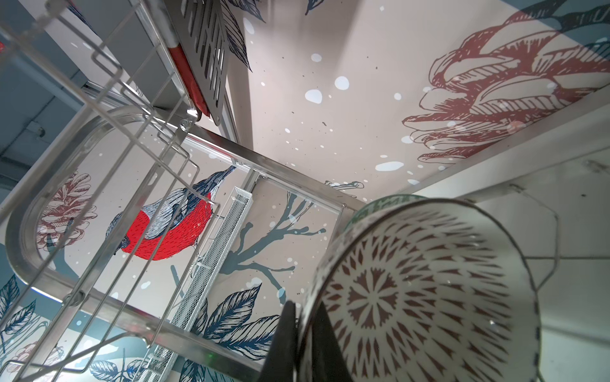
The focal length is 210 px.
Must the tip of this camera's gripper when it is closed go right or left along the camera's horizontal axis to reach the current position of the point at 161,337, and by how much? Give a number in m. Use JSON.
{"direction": "left", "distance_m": 0.109}

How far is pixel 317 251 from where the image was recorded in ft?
2.176

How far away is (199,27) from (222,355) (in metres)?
0.259

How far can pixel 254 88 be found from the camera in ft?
1.368

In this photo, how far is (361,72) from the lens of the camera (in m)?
0.297

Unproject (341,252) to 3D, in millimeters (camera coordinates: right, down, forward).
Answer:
(13, 22, 77)

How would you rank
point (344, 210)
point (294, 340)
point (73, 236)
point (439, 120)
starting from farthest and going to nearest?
point (73, 236)
point (439, 120)
point (344, 210)
point (294, 340)

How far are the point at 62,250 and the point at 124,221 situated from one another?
64.7cm

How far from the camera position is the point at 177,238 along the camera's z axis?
0.621m

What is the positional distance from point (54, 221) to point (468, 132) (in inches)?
38.35

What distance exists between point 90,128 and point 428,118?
0.390 meters

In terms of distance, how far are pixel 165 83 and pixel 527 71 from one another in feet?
1.117

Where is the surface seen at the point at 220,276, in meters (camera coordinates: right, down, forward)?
(-0.239, 0.236, 0.610)

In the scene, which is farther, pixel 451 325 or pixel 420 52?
pixel 420 52

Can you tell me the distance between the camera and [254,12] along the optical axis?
0.951 feet

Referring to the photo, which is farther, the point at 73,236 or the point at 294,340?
the point at 73,236

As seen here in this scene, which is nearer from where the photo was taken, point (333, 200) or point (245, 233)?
point (333, 200)

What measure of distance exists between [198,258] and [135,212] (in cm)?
48.4

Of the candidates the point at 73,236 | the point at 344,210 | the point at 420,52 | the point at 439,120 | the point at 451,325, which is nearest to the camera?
the point at 451,325

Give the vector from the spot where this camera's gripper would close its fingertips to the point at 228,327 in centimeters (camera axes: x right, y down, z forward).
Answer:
(-20.4, 30.3, 48.3)

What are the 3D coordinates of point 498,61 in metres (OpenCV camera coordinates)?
(0.200, -0.121, 0.219)

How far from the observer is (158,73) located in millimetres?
170

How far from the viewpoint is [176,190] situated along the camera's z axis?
65.5cm

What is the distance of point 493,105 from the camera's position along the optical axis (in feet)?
0.834

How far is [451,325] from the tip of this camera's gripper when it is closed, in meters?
0.091

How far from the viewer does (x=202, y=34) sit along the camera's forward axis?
19.5cm

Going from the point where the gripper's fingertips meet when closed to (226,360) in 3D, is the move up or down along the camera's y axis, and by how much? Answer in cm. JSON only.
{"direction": "down", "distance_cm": 7.7}
